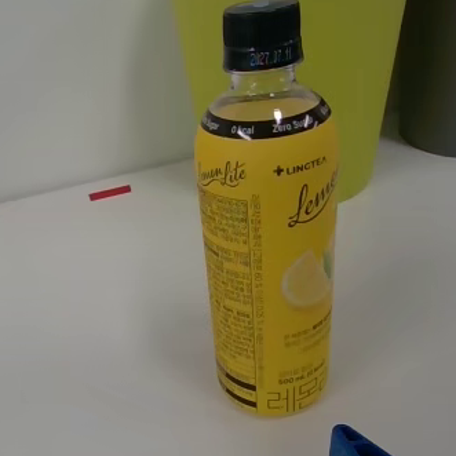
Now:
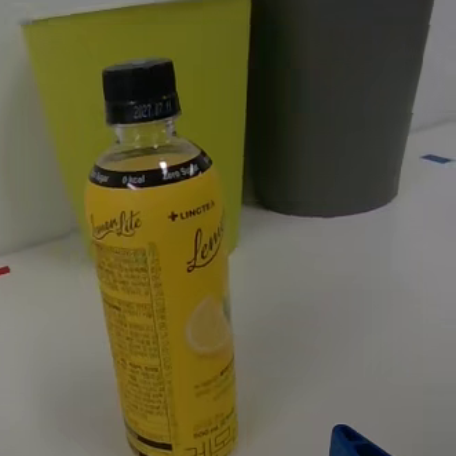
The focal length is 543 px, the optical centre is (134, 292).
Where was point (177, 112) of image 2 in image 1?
[298, 59]
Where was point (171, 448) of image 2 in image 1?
[255, 389]
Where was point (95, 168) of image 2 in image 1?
[207, 114]
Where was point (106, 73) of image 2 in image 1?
[227, 15]
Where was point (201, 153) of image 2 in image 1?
[320, 103]
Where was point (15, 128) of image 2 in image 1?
[148, 45]
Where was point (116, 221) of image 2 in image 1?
[221, 170]
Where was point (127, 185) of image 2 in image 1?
[236, 134]
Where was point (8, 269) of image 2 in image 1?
[130, 188]
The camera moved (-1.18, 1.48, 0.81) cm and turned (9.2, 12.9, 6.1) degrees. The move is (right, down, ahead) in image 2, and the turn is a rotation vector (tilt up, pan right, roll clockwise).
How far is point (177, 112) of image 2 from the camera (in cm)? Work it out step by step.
Match in image 1: (298, 59)
Lens distortion: small
With the camera's turn undone = (298, 59) rotated by (-9.2, -12.9, -6.1) degrees = (147, 154)
Parallax in y = 154 − 112 = 42 px
Pixels from centre = 154 − 292 = -138 px
Depth = (focal length × move down − pixels from centre × move ahead) / parallax = (543 × 1.48 − (-138) × 0.81) / 42 = (803.64 − (-111.78)) / 42 = 915.42 / 42 = 21.8 cm
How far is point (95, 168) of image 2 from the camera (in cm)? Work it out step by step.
Match in image 1: (207, 114)
Lens distortion: small
With the camera's turn undone = (207, 114) rotated by (-9.2, -12.9, -6.1) degrees = (70, 207)
Parallax in y = 207 − 168 = 39 px
Pixels from centre = 207 − 292 = -85 px
Depth = (focal length × move down − pixels from centre × move ahead) / parallax = (543 × 1.48 − (-85) × 0.81) / 39 = (803.64 − (-68.85)) / 39 = 872.49 / 39 = 22.4 cm
